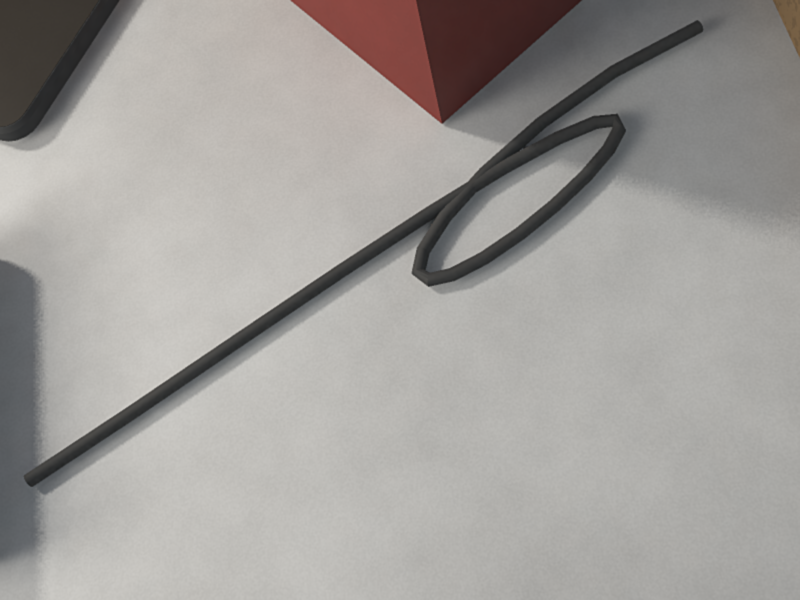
Operator: Estimate how far from the lens point (109, 306) is.
Robot: Estimated at 28.5 centimeters.
Operator: What is the true 3D distance from point (505, 3) to point (460, 28)?
Robot: Roughly 2.0 centimeters.
Operator: At what distance from the camera does point (784, 347) appear?
Robot: Maybe 24.4 centimeters.
Operator: What's the spatial distance between point (67, 415) and point (450, 101)?
Robot: I'd say 15.9 centimeters.
Operator: At what distance from the camera does point (67, 415) appear?
Robot: Estimated at 27.2 centimeters.
